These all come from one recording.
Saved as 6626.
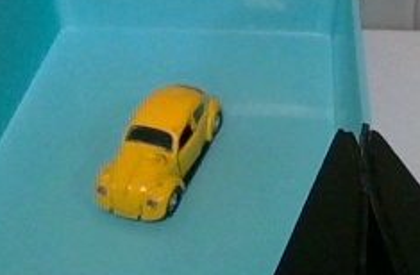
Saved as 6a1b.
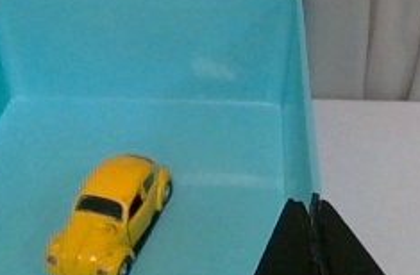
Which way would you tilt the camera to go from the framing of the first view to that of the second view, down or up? up
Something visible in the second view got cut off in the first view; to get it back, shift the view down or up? up
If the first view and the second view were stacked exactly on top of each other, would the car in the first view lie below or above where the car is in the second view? above
